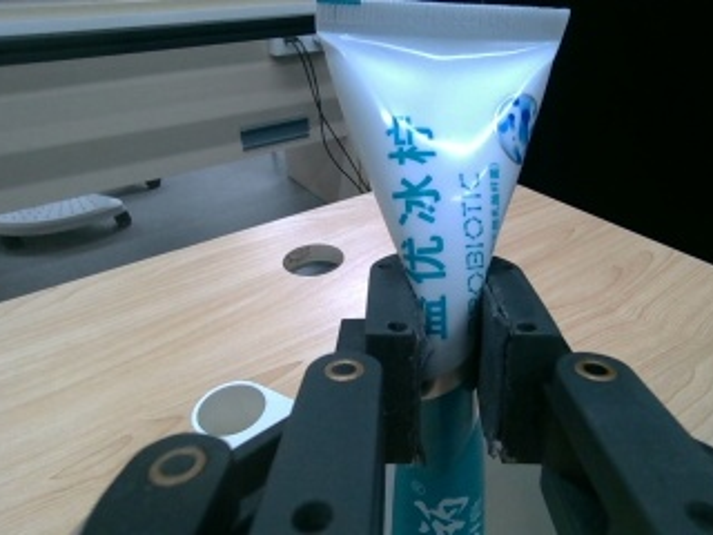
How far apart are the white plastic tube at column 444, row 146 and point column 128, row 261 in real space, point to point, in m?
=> 1.708 metres
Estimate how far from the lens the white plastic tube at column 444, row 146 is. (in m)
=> 0.084 metres
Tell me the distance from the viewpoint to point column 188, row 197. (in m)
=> 2.030 metres
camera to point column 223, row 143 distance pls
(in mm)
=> 1397 millimetres
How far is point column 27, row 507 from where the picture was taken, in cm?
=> 23.1 centimetres
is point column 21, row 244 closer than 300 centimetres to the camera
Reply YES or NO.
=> YES
